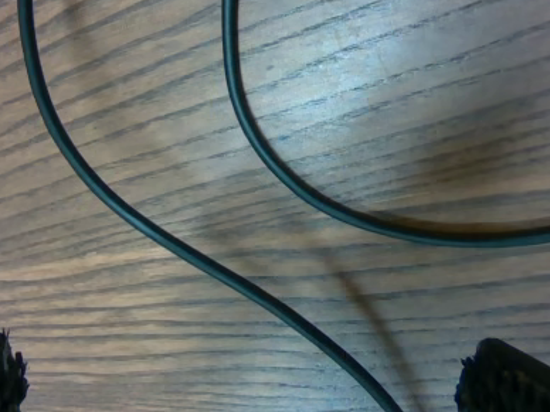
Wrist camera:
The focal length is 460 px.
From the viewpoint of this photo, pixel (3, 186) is 18.5 cm away.
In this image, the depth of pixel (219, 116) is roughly 15.8 cm.
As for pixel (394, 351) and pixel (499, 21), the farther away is pixel (394, 351).
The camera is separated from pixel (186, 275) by 17.3 cm.
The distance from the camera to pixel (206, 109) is 15.8 cm.
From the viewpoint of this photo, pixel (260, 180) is 15.9 cm away.
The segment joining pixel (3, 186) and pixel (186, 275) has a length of 8.7 cm.
